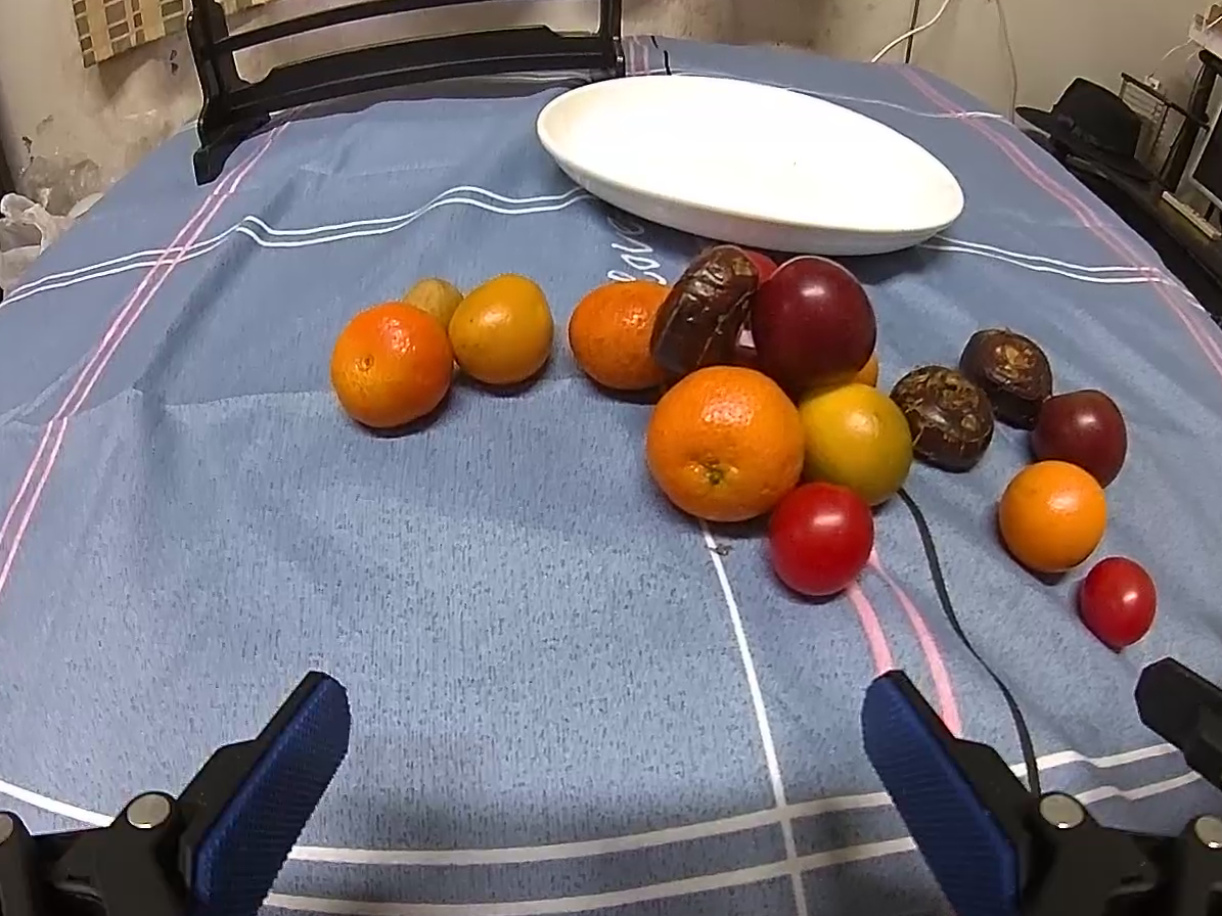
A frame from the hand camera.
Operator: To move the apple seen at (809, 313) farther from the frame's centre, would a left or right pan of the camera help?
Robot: Left.
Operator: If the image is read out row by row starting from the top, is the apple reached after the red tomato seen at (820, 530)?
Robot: No.
